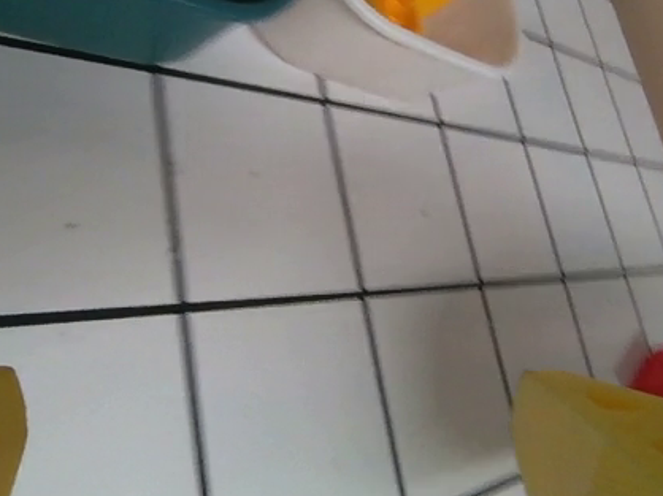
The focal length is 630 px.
If the robot shifts sideways to the camera's left, does it go away from or toward the white tub at (x=452, y=26)?

Away from

When the white tub at (x=452, y=26) is dragged toward the photo's centre, which side of it leads, right or left?

Left

